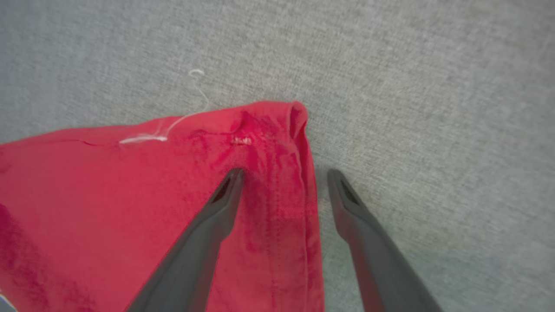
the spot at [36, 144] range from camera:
12.7 cm
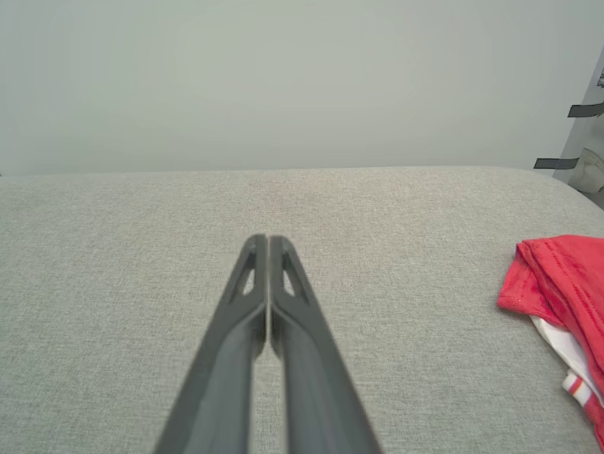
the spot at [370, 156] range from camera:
69.7 cm
